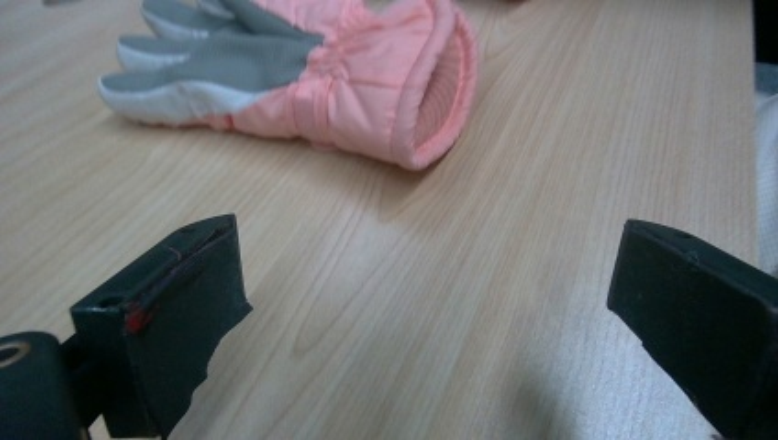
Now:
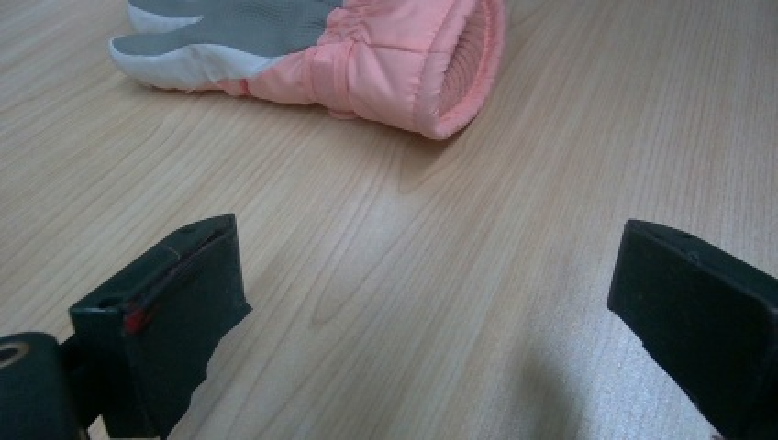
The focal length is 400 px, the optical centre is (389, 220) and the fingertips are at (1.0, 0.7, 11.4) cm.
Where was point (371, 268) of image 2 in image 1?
[352, 297]
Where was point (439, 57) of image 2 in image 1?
[413, 92]
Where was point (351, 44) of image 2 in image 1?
[330, 81]
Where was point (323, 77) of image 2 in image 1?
[305, 112]
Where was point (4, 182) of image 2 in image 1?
out of view
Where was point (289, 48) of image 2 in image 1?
[272, 84]
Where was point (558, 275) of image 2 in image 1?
[534, 299]
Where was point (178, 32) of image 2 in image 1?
[166, 69]
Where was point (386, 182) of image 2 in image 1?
[366, 211]
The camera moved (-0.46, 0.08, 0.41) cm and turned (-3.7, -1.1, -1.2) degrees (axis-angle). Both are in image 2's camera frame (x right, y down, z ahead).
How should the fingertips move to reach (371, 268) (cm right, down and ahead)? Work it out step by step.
Match in image 1: (352, 297)
Lens distortion: small
Without the rotation = (352, 297) rotated by (3.7, 1.1, 1.2) degrees = (359, 270)
Disparity in x = 359 − 371 = -12 px
Pixels from centre = 359 − 389 = -30 px
Depth = (focal length × move right − pixels from centre × move ahead) / disparity = (400 × (-0.46) − (-30) × 0.41) / (-12) = (-184 − (-12.3)) / (-12) = -171.7 / (-12) = 14.3 cm
Right of the camera = (x − centre x) × depth / focal length = (371 − 389) × 14.3 / 400 = -0.6 cm
Down from the camera = (y − centre y) × depth / focal length = (268 − 220) × 14.3 / 400 = 1.7 cm
From the fingertips = (right, down, depth) − fingertips = (-0.6, 1.7, 14.3) − (1.0, 0.7, 11.4) = (-1.6, 1.0, 2.9) cm
Between the fingers? no
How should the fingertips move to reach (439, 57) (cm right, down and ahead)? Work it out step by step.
Match in image 1: (413, 92)
Lens distortion: small
Without the rotation = (413, 92) rotated by (3.7, 1.1, 1.2) degrees = (424, 63)
Disparity in x = 424 − 439 = -15 px
Pixels from centre = 424 − 389 = 35 px
Depth = (focal length × move right − pixels from centre × move ahead) / disparity = (400 × (-0.46) − 35 × 0.41) / (-15) = (-184 − 14.35) / (-15) = -198.35 / (-15) = 13.2 cm
Right of the camera = (x − centre x) × depth / focal length = (439 − 389) × 13.2 / 400 = 1.6 cm
Down from the camera = (y − centre y) × depth / focal length = (57 − 220) × 13.2 / 400 = -5.4 cm
From the fingertips = (right, down, depth) − fingertips = (1.6, -5.4, 13.2) − (1.0, 0.7, 11.4) = (0.6, -6.1, 1.8) cm
Between the fingers? no
